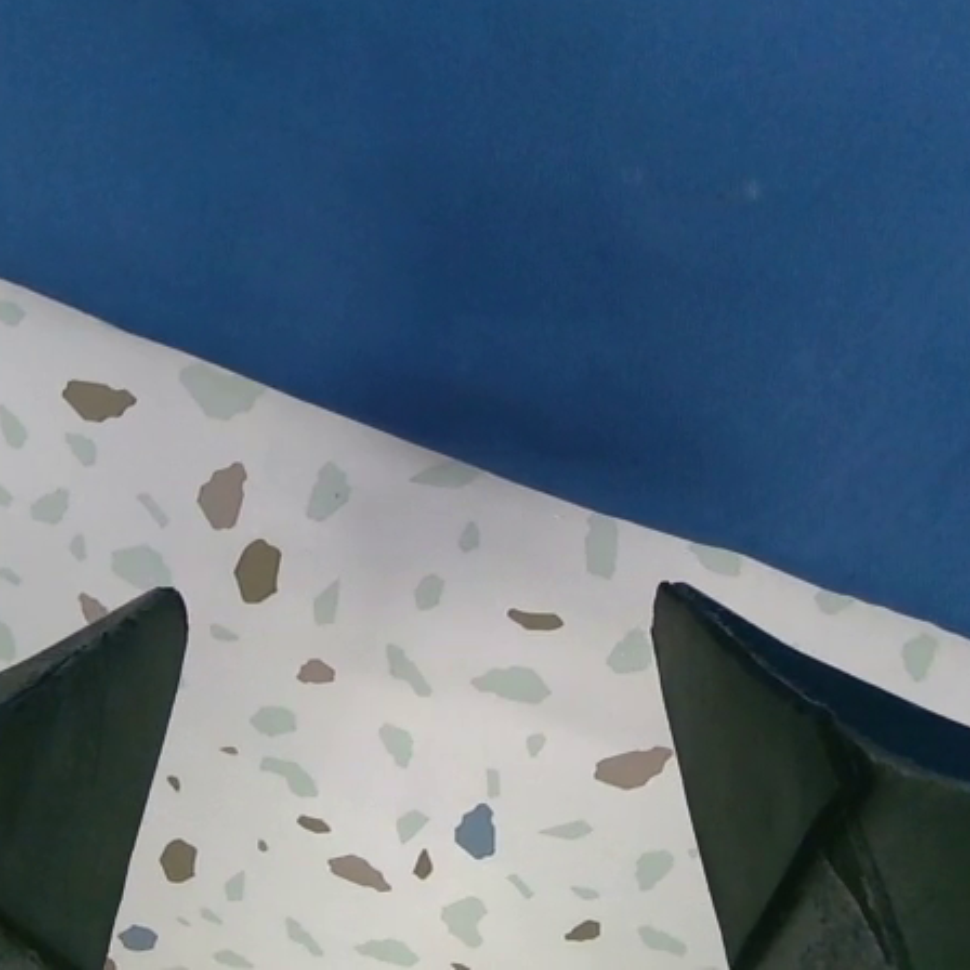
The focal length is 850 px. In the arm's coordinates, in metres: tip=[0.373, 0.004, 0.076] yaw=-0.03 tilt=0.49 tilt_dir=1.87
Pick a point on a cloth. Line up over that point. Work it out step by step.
Cloth: pixel (583, 215)
Going straight down, the gripper lands at: (468, 476)
Error right in the image ≈ 0.023 m
Error up in the image ≈ 0.061 m
Image right, in the arm's axes = (cos(yaw), sin(yaw)) = (cos(-0.03), sin(-0.03)) = (1.000, -0.030)
Image up, in the arm's axes = (-sin(yaw), cos(yaw)) = (0.030, 1.000)
Move = error right × image right + error up × image up = 0.023 × (1.000, -0.030) + 0.061 × (0.030, 1.000) = (0.025, 0.060) m
New position = tip + move = (0.373, 0.004) + (0.025, 0.060) = (0.398, 0.064) m
Length of the move = √(0.025² + 0.060²) = 0.065 m
Lined up before moving (within 0.02 m)? 0.065 ≥ 0.02, so no
